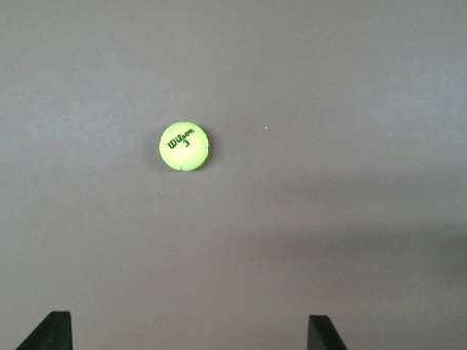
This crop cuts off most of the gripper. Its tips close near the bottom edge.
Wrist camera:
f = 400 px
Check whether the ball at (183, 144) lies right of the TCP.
no
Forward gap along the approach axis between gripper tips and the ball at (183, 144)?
38.0 cm
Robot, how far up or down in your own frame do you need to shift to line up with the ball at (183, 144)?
up by 8.4 cm
